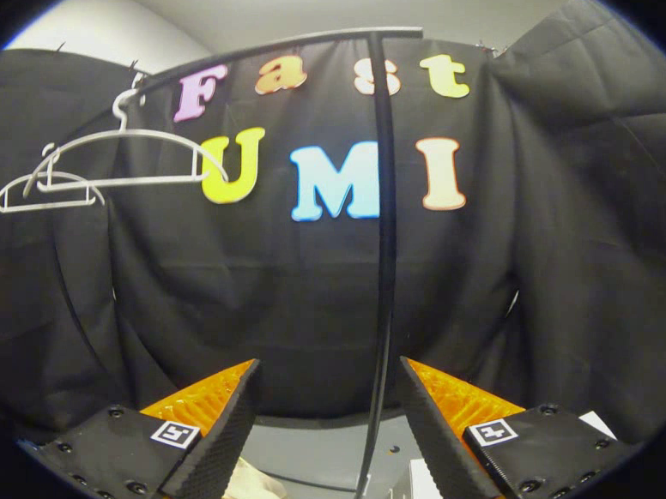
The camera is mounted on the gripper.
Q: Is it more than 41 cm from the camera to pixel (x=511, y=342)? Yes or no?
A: yes
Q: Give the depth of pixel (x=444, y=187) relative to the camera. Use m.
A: Close to 0.907 m.
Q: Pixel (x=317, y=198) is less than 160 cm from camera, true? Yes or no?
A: yes
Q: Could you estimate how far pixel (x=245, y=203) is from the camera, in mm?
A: The camera is 980 mm from pixel (x=245, y=203).
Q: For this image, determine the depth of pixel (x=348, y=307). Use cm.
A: I'd estimate 100.6 cm.
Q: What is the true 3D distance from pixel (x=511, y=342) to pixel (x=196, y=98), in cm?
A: Approximately 183.1 cm.
